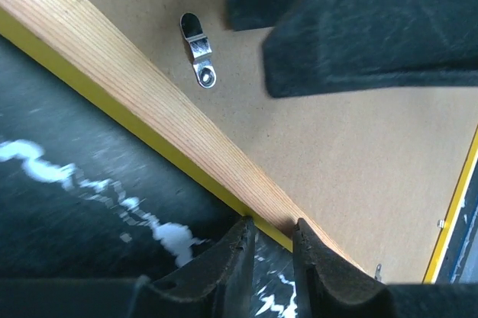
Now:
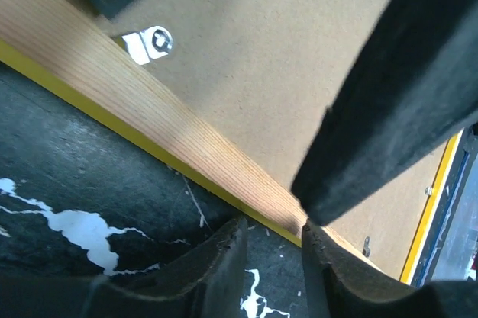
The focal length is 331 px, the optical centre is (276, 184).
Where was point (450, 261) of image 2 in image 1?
hidden
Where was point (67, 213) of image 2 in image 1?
[166, 225]
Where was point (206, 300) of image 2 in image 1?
on the gripper
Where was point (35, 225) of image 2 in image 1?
[146, 233]
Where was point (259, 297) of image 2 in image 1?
[297, 308]
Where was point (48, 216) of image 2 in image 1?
[154, 227]
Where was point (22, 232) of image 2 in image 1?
[137, 238]
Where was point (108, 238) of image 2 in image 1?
[190, 246]
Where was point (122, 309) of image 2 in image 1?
on the gripper
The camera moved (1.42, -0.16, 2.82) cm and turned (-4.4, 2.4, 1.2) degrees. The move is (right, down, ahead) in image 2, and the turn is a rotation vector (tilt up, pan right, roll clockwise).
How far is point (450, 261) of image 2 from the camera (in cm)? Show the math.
Match in image 1: hidden, so can't triangulate
Depth ≈ 59.7 cm
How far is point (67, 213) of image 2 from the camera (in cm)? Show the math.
Match in image 1: (166, 225)
Lens distortion: small
Without the rotation = (166, 225) rotated by (4.4, -2.4, -1.2) degrees = (152, 202)
Shift in x = 152 - 67 = 85 px
Pixels from centre = 152 - 276 = -124 px
Depth = (focal length · move right - pixels from centre · move ahead) / shift = (331 · 1.42 - (-124) · 2.82) / 85 = (470.02 - (-349.68)) / 85 = 819.7 / 85 = 9.6 cm
